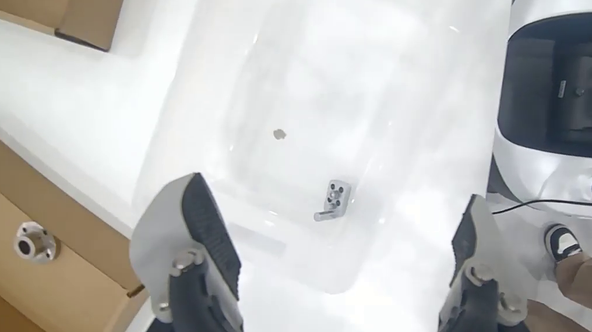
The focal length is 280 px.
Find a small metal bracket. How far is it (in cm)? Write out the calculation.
Position in the image: (332, 201)
Opposite edges: (326, 219), (344, 182)
Size in pixels = sqrt((344 - 326)**2 + (219 - 182)**2) = 41 px
Actual size ~ 4.7 cm
Depth = focal length * actual size / size in pixels = 280 * 4.7 / 41 = 32.1 cm
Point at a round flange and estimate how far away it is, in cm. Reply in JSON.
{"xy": [34, 243], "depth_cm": 30.4}
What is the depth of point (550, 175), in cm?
59.7
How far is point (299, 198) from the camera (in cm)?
32.2
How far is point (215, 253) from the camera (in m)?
0.10
